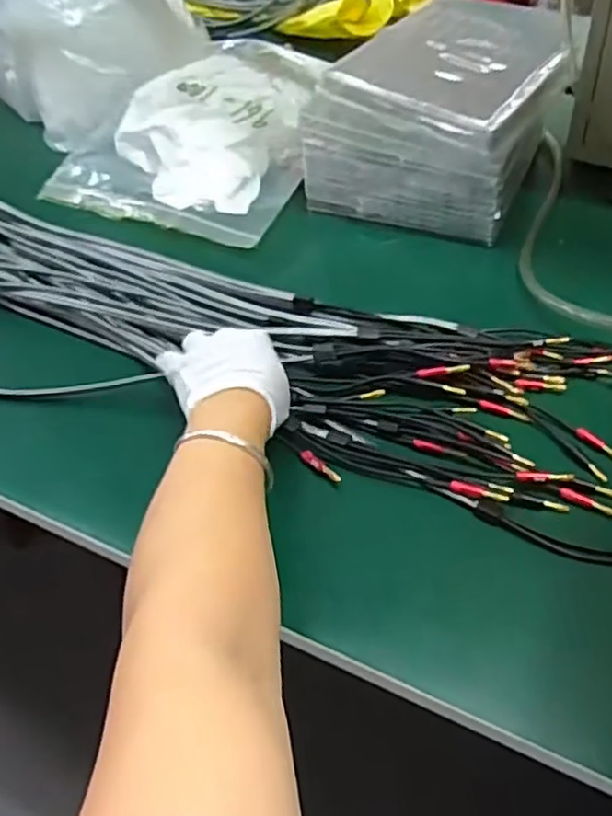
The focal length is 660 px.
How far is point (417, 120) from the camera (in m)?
0.704
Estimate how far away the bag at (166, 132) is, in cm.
77.0
